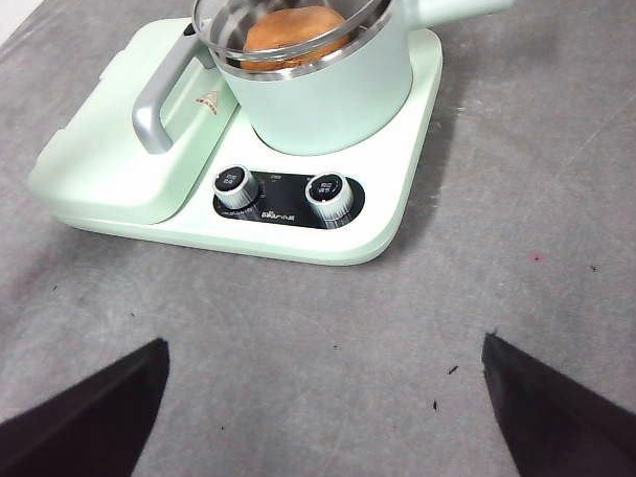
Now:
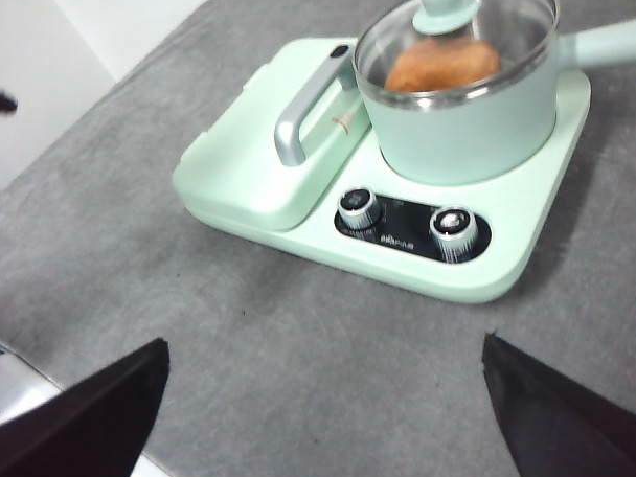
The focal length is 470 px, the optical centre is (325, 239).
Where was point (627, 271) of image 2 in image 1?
[490, 212]
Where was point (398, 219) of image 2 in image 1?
[275, 193]
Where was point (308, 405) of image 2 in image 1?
[211, 394]
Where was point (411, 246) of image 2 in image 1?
[292, 218]
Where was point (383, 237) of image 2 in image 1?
[264, 214]
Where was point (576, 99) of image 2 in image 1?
[429, 58]
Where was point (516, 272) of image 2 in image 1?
[393, 227]
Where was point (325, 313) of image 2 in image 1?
[219, 299]
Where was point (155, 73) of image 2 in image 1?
[4, 74]
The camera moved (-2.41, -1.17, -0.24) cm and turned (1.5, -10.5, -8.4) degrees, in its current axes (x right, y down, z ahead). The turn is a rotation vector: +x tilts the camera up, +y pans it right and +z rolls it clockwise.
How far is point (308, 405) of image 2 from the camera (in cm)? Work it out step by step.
Match in image 1: (211, 394)
Lens distortion: small
With the camera's turn undone = (211, 394) rotated by (-1.5, 10.5, 8.4) degrees = (277, 391)
Shift in x = 277 - 308 = -31 px
Pixels from centre = 277 - 325 = -48 px
Depth = (focal length * move right - pixels from centre * move ahead) / shift = (470 * (-2.41) - (-48) * (-0.24)) / (-31) = (-1132.7 - 11.52) / (-31) = -1144.22 / (-31) = 36.9 cm
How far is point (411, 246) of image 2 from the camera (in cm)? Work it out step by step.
Match in image 1: (292, 218)
Lens distortion: small
With the camera's turn undone = (292, 218) rotated by (-1.5, 10.5, 8.4) degrees = (381, 232)
Shift in x = 381 - 411 = -30 px
Pixels from centre = 381 - 325 = 56 px
Depth = (focal length * move right - pixels from centre * move ahead) / shift = (470 * (-2.41) - 56 * (-0.24)) / (-30) = (-1132.7 - (-13.44)) / (-30) = -1119.26 / (-30) = 37.3 cm
